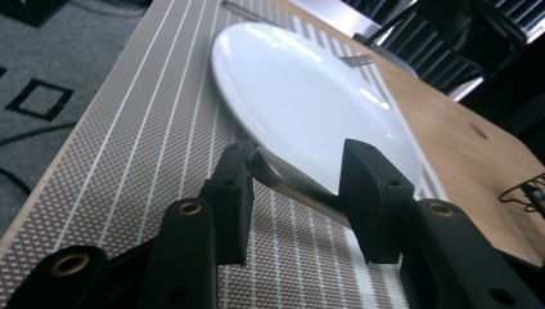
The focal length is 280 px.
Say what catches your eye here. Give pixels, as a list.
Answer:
- knife [289, 187]

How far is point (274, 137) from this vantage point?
0.632 ft

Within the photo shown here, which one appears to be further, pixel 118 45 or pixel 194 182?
pixel 118 45

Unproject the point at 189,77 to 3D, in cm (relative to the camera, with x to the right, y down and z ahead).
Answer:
(-5.8, -5.4, 19.5)

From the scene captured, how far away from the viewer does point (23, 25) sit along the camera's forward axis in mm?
914

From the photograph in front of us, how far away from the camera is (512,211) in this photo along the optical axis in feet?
1.11

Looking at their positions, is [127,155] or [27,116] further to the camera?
[27,116]

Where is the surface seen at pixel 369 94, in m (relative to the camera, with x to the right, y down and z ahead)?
(0.105, -0.065, 0.303)

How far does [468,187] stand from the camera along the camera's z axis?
0.32m

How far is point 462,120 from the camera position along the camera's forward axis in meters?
0.50

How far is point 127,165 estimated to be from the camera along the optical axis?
133 mm

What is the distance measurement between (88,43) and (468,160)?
1.20 m

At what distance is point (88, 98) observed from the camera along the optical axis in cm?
86.2

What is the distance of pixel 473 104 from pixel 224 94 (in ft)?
5.32

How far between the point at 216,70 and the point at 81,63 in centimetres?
98.9

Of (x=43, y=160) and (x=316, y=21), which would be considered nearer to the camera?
(x=316, y=21)

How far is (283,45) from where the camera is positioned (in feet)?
0.93

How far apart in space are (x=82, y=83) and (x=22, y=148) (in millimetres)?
296
